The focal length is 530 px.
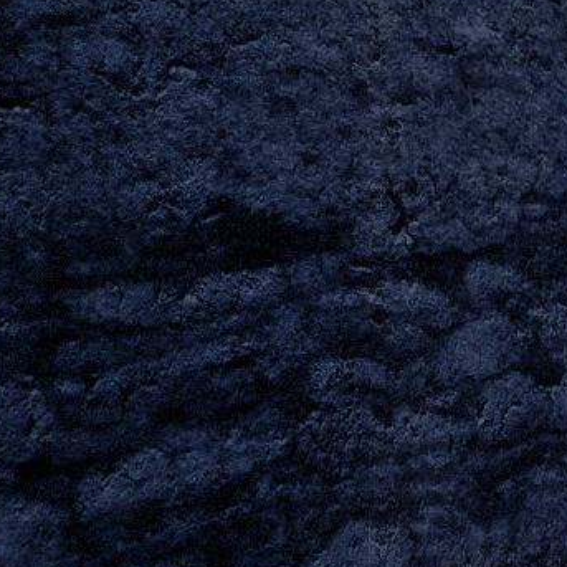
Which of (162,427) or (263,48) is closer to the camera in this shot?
(162,427)

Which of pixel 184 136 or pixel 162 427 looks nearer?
pixel 162 427

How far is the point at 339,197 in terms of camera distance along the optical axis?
146cm

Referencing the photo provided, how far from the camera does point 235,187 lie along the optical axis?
1381 millimetres

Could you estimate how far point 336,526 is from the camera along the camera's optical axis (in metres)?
1.32

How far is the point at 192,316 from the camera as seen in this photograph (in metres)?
1.30

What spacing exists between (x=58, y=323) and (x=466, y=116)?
1.30m

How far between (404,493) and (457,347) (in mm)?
421

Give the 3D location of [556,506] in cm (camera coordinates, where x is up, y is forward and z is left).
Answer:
(-65, 149, -80)

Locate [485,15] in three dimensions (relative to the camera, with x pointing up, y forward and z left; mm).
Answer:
(896, 1698, -677)

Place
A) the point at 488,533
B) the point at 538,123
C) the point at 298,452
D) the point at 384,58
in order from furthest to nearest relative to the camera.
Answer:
1. the point at 538,123
2. the point at 384,58
3. the point at 488,533
4. the point at 298,452

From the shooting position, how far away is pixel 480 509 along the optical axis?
143 cm

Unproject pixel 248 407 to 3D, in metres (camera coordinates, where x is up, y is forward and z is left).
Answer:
(-0.30, 1.31, 0.08)

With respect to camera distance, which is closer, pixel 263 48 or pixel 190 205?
pixel 190 205

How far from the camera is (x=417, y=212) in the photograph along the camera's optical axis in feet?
4.97

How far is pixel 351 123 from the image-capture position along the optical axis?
1.50m

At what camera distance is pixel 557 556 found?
147 centimetres

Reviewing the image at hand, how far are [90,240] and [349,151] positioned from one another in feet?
2.39

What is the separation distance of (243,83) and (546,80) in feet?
3.48

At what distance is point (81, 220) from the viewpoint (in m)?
1.27

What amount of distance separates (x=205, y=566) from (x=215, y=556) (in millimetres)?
28

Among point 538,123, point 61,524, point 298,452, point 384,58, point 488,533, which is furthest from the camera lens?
point 538,123

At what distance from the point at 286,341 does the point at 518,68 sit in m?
1.22
